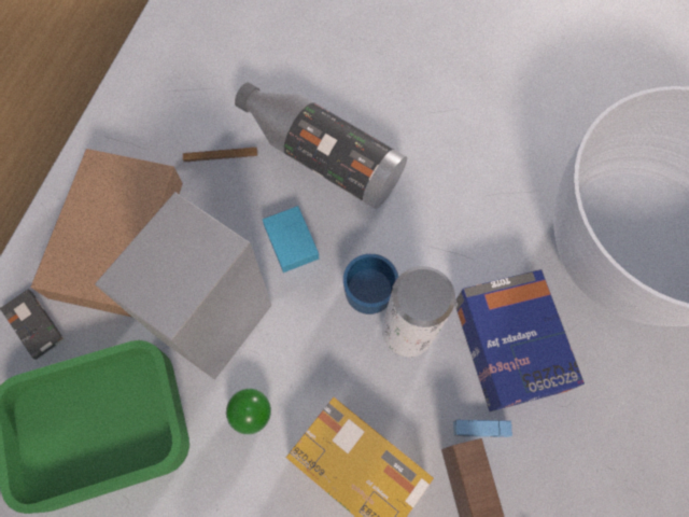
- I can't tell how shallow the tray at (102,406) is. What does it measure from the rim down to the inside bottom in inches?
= 1.2
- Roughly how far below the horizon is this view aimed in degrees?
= 70
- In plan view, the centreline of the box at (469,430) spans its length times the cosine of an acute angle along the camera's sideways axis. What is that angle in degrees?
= 1
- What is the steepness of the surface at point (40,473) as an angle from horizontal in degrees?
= 0
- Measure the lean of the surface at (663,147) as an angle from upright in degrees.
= 15
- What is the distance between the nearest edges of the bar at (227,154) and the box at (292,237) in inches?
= 3.2
